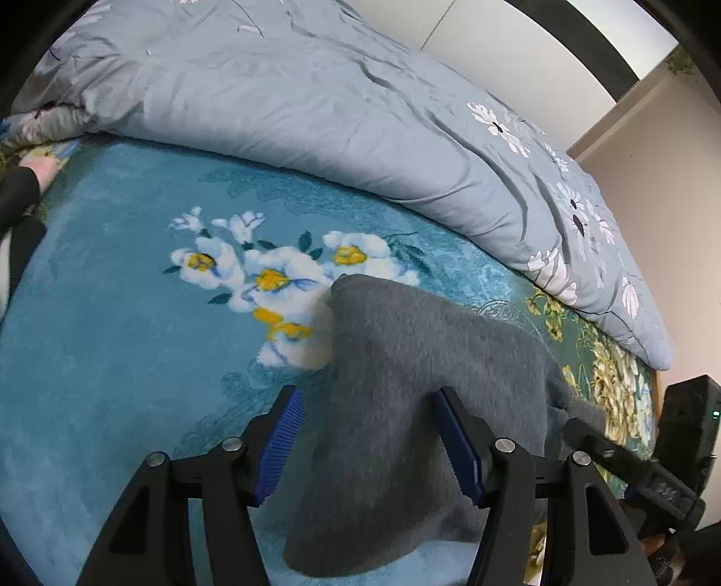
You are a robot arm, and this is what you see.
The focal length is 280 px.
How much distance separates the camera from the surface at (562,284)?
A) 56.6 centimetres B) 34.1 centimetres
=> B
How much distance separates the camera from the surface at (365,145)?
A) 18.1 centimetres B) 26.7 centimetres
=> B
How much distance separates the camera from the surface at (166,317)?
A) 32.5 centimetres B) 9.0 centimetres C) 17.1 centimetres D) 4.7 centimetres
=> C
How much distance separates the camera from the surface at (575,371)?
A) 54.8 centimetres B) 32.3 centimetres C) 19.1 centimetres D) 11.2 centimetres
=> B
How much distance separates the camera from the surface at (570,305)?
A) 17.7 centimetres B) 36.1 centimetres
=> B
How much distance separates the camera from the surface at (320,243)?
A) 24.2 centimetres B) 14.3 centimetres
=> A
